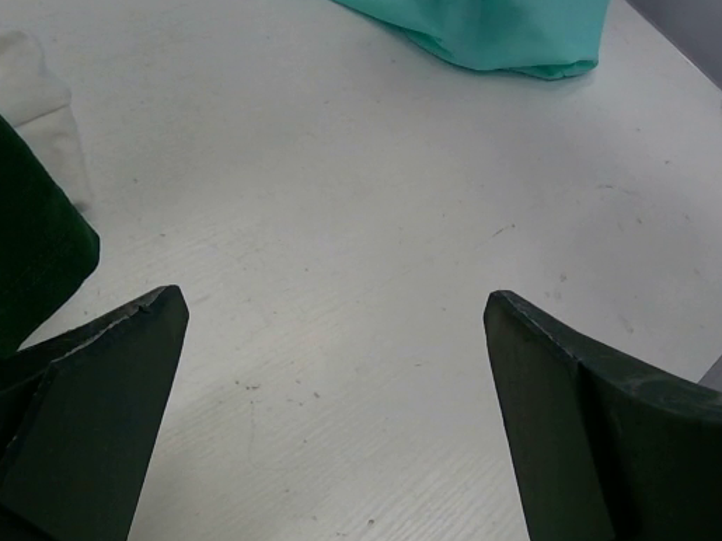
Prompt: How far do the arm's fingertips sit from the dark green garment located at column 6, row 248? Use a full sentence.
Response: Distance from the claw tips to the dark green garment is estimated at 4.2 in.

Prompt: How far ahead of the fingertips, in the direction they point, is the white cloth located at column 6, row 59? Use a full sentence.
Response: The remaining forward travel before the fingers are even with the white cloth is 6.3 in.

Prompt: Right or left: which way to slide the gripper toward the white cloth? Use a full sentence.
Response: To line up with the white cloth, the gripper must shift left.

